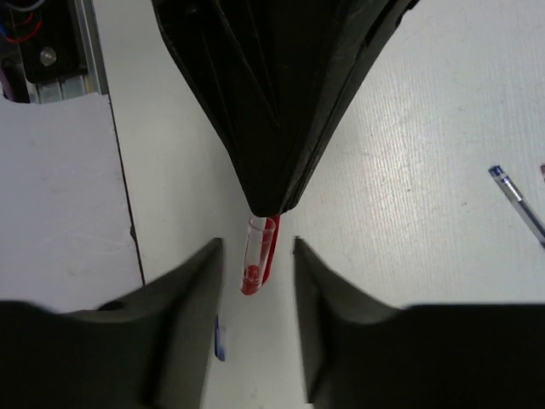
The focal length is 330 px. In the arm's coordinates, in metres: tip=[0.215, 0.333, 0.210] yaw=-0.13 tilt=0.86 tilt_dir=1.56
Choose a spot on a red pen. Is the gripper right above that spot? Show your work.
Red pen: at (254, 270)
Going straight down, the gripper lands at: (258, 246)
Gap right in the image ≈ 0.000 m
Gap up in the image ≈ -0.008 m
Image right, in the arm's axes = (cos(yaw), sin(yaw)) = (cos(-0.13), sin(-0.13)) = (0.992, -0.130)
Image up, in the arm's axes = (-sin(yaw), cos(yaw)) = (0.130, 0.992)
Move = gap right * image right + gap up * image up = 0.000 * (0.992, -0.130) + (-0.008) * (0.130, 0.992) = (-0.001, -0.008) m
Target = tip + move = (0.215, 0.333) + (-0.001, -0.008) = (0.214, 0.325) m
Length of the move = sqrt((-0.001)^2 + (-0.008)^2) = 0.008 m
Lined up (within 0.02 m)? 0.008 < 0.02, so yes
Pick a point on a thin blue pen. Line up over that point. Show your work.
Thin blue pen: at (518, 200)
Going straight down, the gripper lands at: (258, 246)
Gap right in the image ≈ 0.212 m
Gap up in the image ≈ 0.022 m
Image right, in the arm's axes = (cos(yaw), sin(yaw)) = (cos(-0.13), sin(-0.13)) = (0.992, -0.130)
Image up, in the arm's axes = (-sin(yaw), cos(yaw)) = (0.130, 0.992)
Move = gap right * image right + gap up * image up = 0.212 * (0.992, -0.130) + 0.022 * (0.130, 0.992) = (0.213, -0.006) m
Target = tip + move = (0.215, 0.333) + (0.213, -0.006) = (0.428, 0.327) m
Length of the move = sqrt(0.213^2 + (-0.006)^2) = 0.213 m
Lined up already (within 0.02 m)? 0.213 >= 0.02, so no
